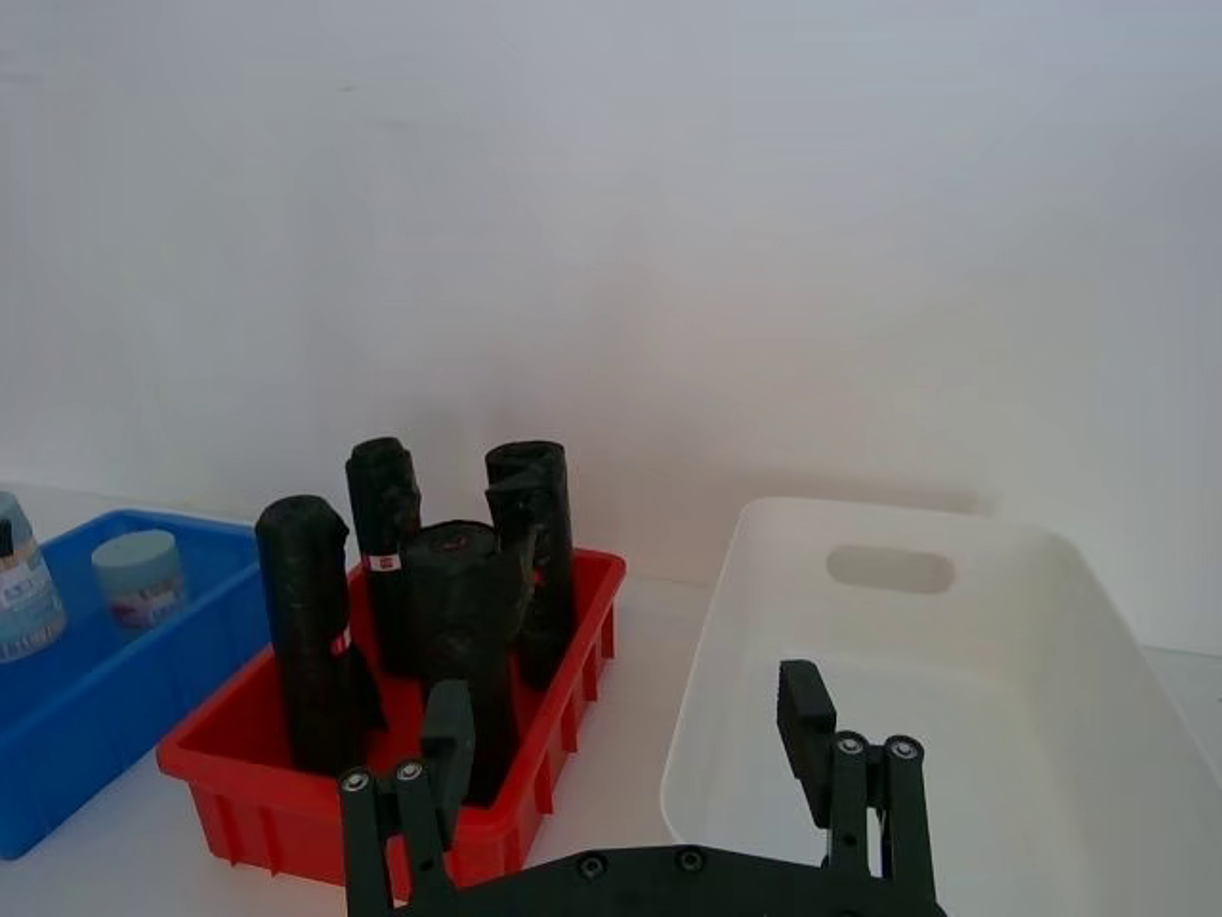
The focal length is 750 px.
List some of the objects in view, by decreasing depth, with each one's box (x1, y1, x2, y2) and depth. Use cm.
- light blue lidded jar: [92, 529, 187, 632], 48.8 cm
- black plastic bag roll: [346, 437, 420, 676], 44.9 cm
- black plastic bag roll: [485, 441, 577, 690], 42.6 cm
- white plastic bin: [663, 499, 1222, 917], 39.5 cm
- blue plastic tray: [0, 510, 269, 860], 39.1 cm
- black plastic bag roll: [256, 497, 386, 776], 39.0 cm
- black plastic bag roll: [403, 522, 533, 806], 33.2 cm
- red plastic basket: [158, 550, 626, 900], 32.9 cm

